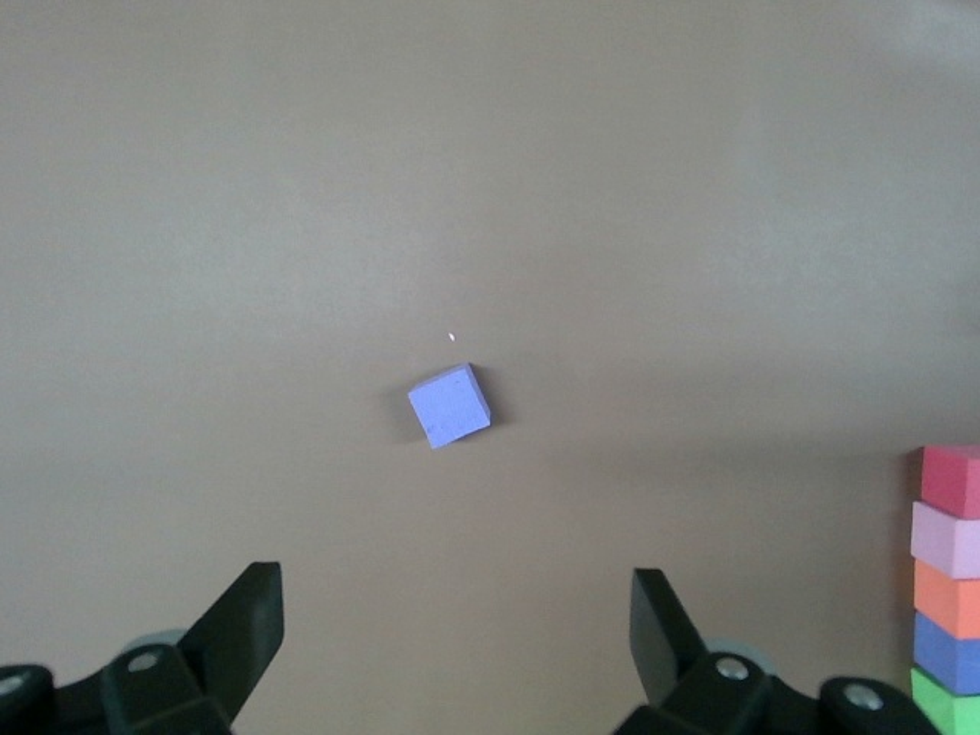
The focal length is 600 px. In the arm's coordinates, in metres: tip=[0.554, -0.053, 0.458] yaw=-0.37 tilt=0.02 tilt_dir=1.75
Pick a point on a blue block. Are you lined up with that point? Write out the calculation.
Blue block: pixel (450, 406)
Going straight down, the gripper lands at: (490, 409)
Offset right in the image ~ -0.037 m
Offset up in the image ~ 0.005 m
Image right, in the arm's axes = (cos(yaw), sin(yaw)) = (cos(-0.37), sin(-0.37)) = (0.932, -0.362)
Image up, in the arm's axes = (-sin(yaw), cos(yaw)) = (0.362, 0.932)
Move = offset right * image right + offset up * image up = -0.037 * (0.932, -0.362) + 0.005 * (0.362, 0.932) = (-0.033, 0.018) m
Goal = tip + move = (0.554, -0.053) + (-0.033, 0.018) = (0.521, -0.035) m
Distance to move = sqrt((-0.033)**2 + 0.018**2) = 0.038 m
Lined up (within 0.02 m)? 0.038 >= 0.02, so no
